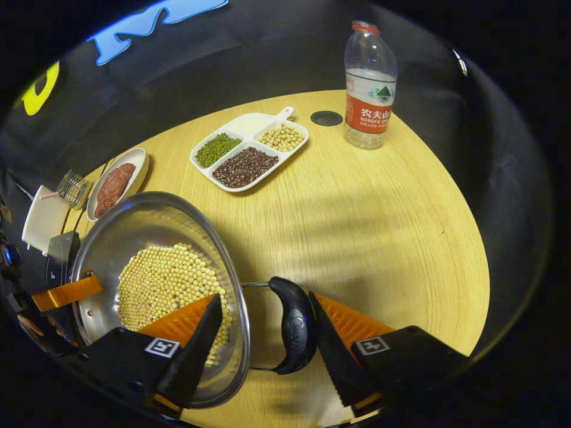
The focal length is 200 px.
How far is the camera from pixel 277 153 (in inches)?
9.45

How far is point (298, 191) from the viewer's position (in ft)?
0.729

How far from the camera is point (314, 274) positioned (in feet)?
0.560

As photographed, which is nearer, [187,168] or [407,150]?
[407,150]

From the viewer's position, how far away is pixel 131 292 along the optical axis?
175 millimetres

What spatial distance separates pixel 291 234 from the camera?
19.6 cm

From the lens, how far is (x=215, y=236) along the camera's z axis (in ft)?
0.428

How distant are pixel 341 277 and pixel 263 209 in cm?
11.8

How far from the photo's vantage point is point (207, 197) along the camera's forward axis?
24.3 centimetres

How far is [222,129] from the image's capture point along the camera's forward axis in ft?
0.975

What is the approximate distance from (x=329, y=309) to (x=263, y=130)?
0.923ft

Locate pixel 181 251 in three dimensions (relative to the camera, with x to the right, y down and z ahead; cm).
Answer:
(-12.1, 5.0, 19.6)

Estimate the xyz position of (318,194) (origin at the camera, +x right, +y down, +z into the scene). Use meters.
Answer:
(0.038, -0.026, 0.216)

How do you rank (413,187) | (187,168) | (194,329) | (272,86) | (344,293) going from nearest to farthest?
(194,329) → (344,293) → (413,187) → (187,168) → (272,86)

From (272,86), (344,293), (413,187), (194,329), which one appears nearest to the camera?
(194,329)

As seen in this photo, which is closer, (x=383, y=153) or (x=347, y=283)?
(x=347, y=283)

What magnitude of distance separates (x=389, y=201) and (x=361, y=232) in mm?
57

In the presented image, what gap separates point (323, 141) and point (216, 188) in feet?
0.571

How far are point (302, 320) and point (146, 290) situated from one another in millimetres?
201

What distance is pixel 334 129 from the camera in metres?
0.276

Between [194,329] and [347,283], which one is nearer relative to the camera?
[194,329]

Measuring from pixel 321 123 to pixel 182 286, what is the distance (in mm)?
339

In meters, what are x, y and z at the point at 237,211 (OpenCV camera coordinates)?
(-0.057, -0.004, 0.222)
